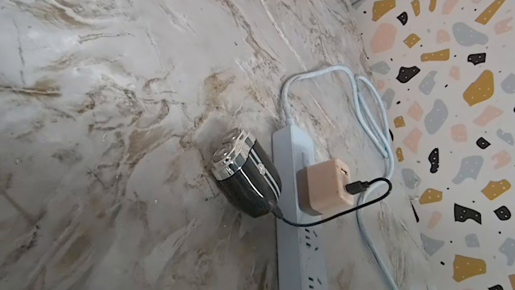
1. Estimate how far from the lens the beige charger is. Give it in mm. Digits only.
378
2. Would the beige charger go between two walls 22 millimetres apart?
No
